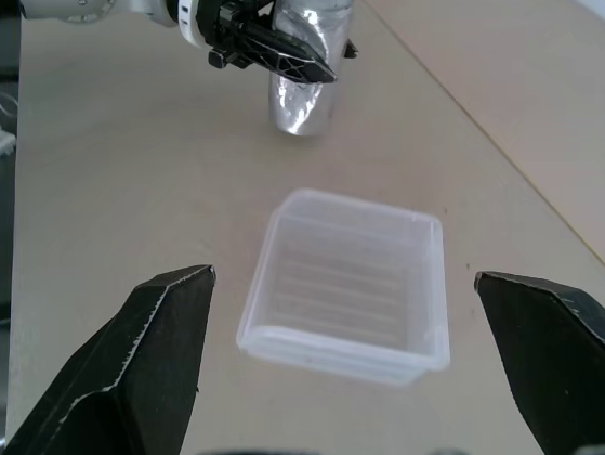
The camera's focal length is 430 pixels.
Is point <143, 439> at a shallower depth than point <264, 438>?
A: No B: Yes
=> B
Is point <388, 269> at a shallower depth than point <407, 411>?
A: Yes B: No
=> B
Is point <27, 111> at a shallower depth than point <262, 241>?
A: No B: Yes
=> A
